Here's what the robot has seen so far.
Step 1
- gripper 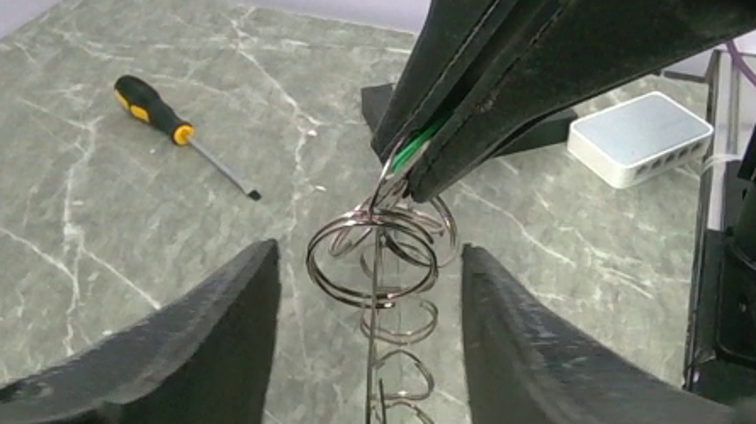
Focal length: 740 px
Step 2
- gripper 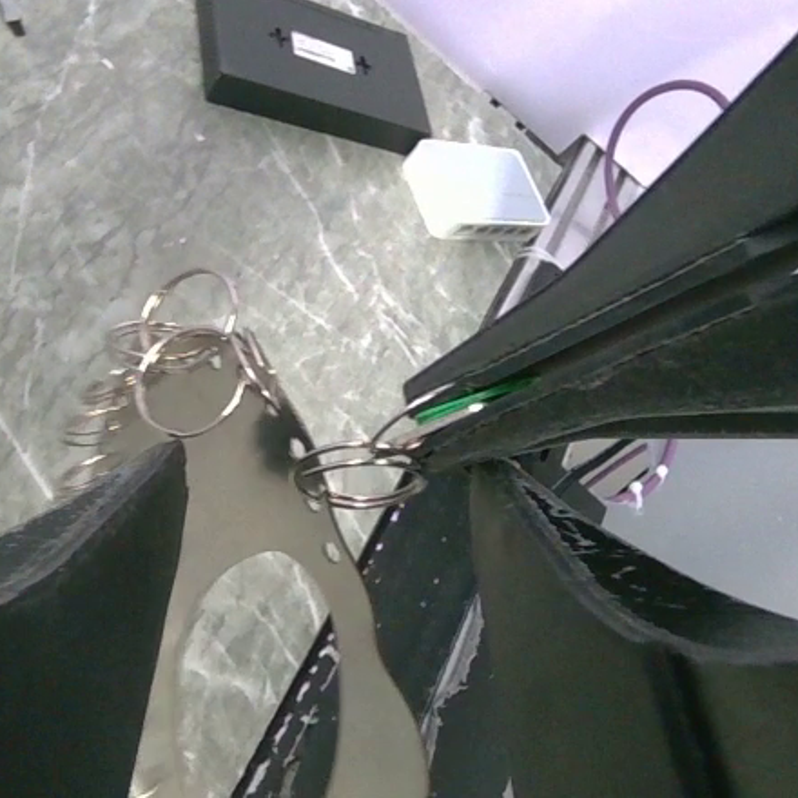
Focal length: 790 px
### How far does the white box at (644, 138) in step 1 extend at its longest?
118 mm.

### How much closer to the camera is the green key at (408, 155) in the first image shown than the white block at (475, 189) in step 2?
423 mm.

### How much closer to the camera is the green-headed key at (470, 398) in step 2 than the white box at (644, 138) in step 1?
470 mm.

